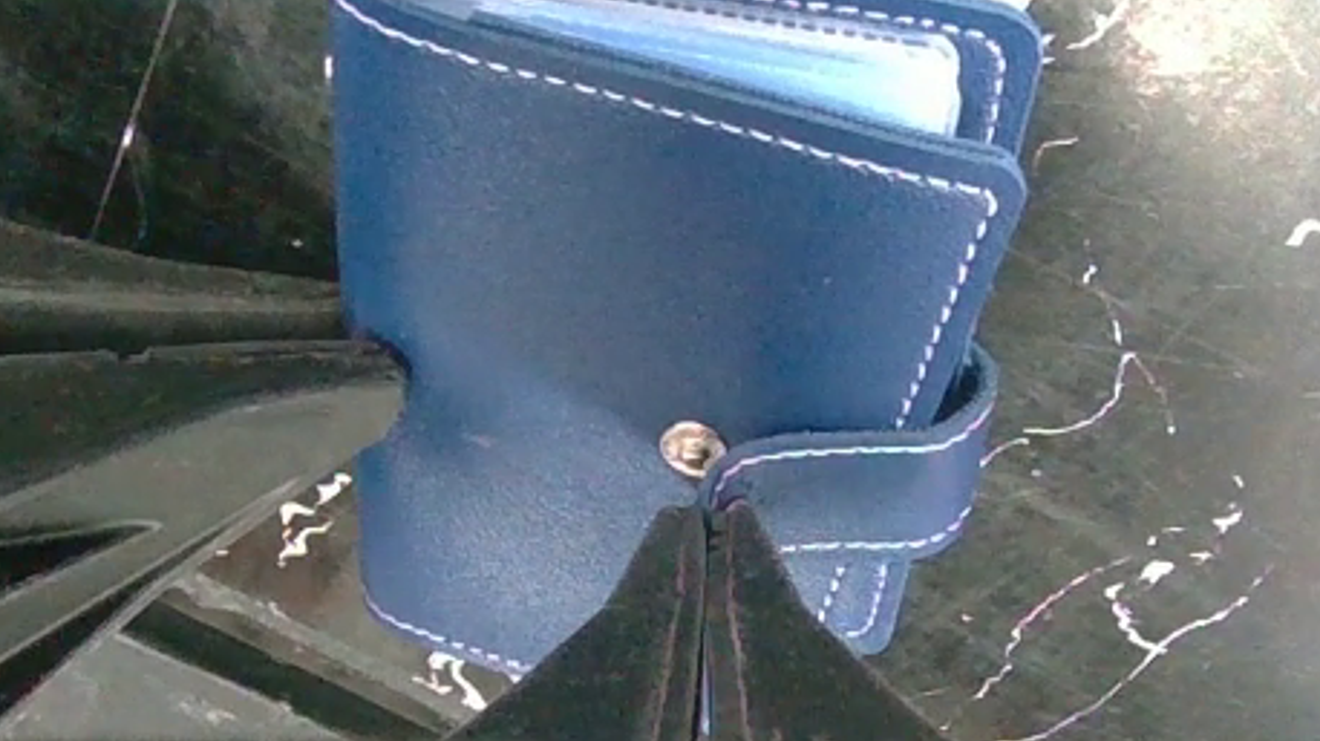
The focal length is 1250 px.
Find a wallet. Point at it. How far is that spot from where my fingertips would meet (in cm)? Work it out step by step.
Where the fingertips would meet: pixel (706, 528), depth ≈ 14.9 cm
Wallet: pixel (681, 183), depth ≈ 13.1 cm
Ahead = object depth - fingertip depth = 13.1 - 14.9 = -1.8 cm
Right of the fingertips ≈ -0.2 cm
Down from the fingertips ≈ -3.8 cm
Total distance = √(ahead² + right² + down²) = √((-1.8)² + (-0.2)² + (-3.8)²) = 4.2 cm
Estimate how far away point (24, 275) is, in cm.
13.8
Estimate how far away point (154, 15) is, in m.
0.147
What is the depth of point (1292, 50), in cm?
13.0
